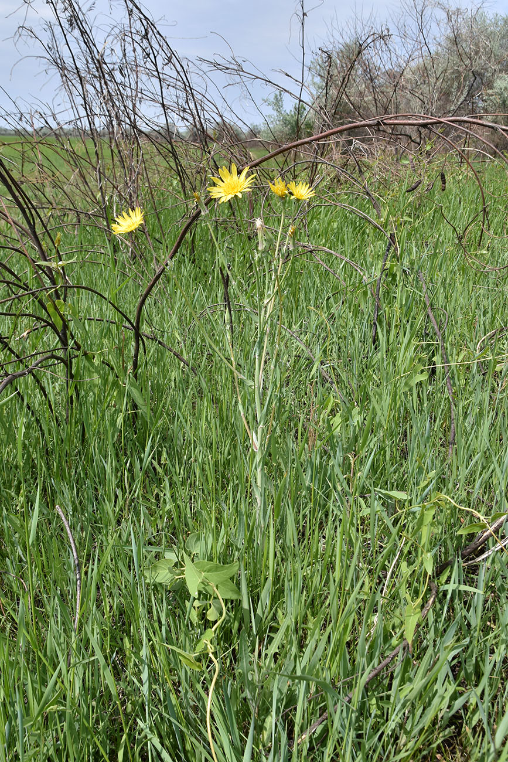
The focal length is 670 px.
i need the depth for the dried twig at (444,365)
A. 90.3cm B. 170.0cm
A.
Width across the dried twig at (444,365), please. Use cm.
0.6cm
